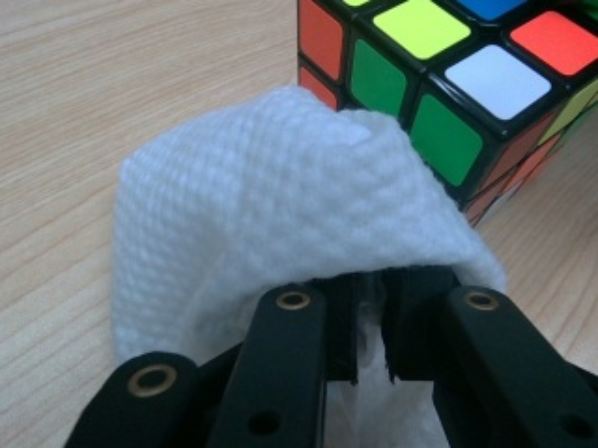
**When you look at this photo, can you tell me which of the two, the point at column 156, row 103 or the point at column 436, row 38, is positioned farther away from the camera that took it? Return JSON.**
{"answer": "point at column 156, row 103"}

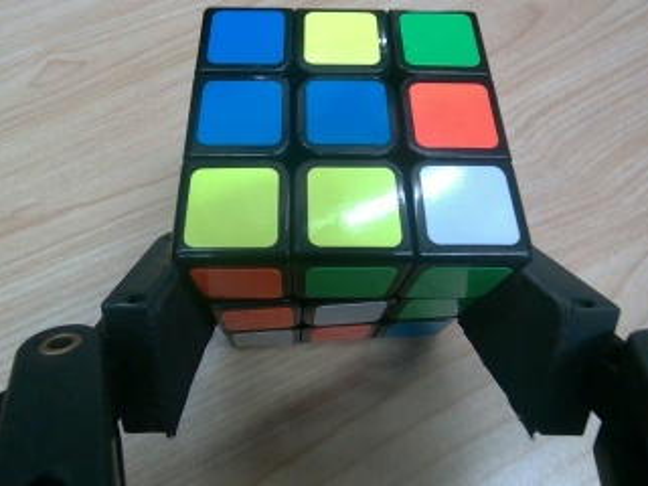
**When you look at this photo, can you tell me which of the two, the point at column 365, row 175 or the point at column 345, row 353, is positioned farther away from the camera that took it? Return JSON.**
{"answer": "point at column 345, row 353"}

